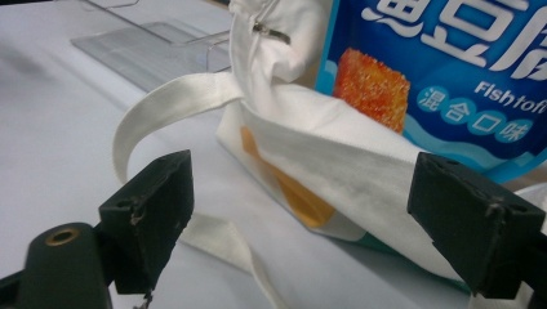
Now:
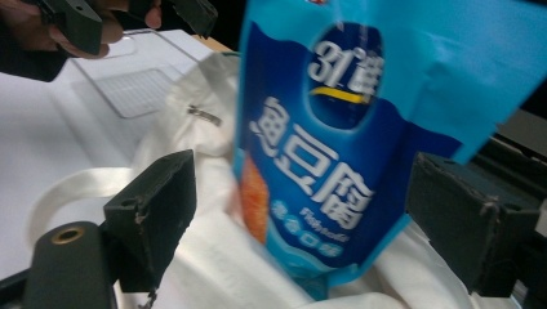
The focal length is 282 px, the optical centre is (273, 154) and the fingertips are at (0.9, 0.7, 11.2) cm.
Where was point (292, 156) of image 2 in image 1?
[451, 23]
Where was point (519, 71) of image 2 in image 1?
out of view
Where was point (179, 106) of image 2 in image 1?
[246, 20]
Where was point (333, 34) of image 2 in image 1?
out of view
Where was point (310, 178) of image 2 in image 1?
[481, 45]
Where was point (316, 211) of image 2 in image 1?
[502, 81]
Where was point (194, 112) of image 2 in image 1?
[260, 29]
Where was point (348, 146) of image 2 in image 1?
out of view
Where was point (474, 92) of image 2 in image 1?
out of view
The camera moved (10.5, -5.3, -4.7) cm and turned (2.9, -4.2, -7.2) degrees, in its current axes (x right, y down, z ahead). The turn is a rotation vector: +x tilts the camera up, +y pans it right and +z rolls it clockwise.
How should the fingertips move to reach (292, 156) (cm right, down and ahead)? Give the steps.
Same point in image 1: (451, 23)
Lens distortion: small
Corrected for the turn = (451, 23) rotated by (-2.9, 4.2, 7.2) degrees = (492, 59)
Disparity in x = 492 - 292 = 200 px
Pixels from centre = 492 - 273 = 219 px
Depth = (focal length * move right - pixels from centre * move ahead) / disparity = (282 * 10.5 - 219 * (-4.7)) / 200 = (2961 - (-1029.3)) / 200 = 3990.3 / 200 = 20.0 cm
Right of the camera = (x - centre x) * depth / focal length = (292 - 273) * 20.0 / 282 = 1.3 cm
Down from the camera = (y - centre y) * depth / focal length = (156 - 154) * 20.0 / 282 = 0.1 cm
Offset = (right, down, depth) - fingertips = (1.3, 0.1, 20.0) - (0.9, 0.7, 11.2) = (0.4, -0.6, 8.8) cm
Between the fingers? no
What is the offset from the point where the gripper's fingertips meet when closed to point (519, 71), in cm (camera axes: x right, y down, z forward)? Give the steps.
Same point in image 1: out of view, so can't triangulate
Depth ~ 11.7 cm
Right of the camera = (x - centre x) * depth / focal length = (519 - 273) * 11.7 / 282 = 10.2 cm
Down from the camera = (y - centre y) * depth / focal length = (71 - 154) * 11.7 / 282 = -3.4 cm
Offset = (right, down, depth) - fingertips = (10.2, -3.4, 11.7) - (0.9, 0.7, 11.2) = (9.3, -4.1, 0.5) cm
Between the fingers? no
